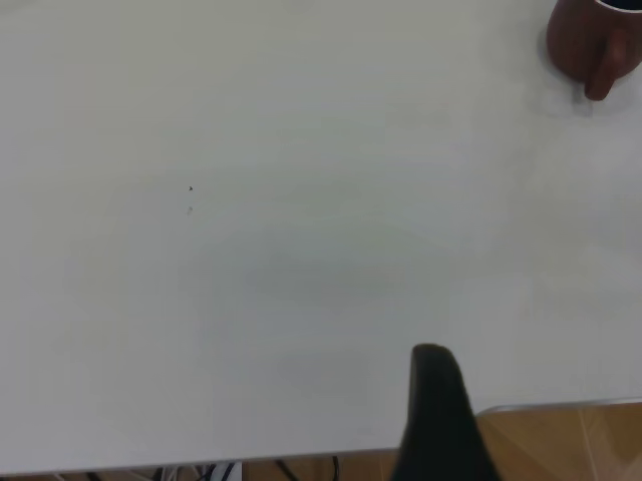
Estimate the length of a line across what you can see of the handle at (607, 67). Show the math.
Real size ≈ 6.3 cm
Edge pixels: (593, 99), (624, 33)
Size in pixels = √((624 − 593)² + (99 − 33)²) = 73 px
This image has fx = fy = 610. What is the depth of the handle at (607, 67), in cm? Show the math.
Depth = focal length × real size ÷ size in pixels = 610 × 6.3 ÷ 73 = 52.6 cm
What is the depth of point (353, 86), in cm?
60.2
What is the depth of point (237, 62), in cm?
62.2
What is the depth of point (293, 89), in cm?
60.4
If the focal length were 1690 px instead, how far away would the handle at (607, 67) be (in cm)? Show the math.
Depth = focal length × real size ÷ size in pixels = 1690 × 6.3 ÷ 73 = 145.8 cm
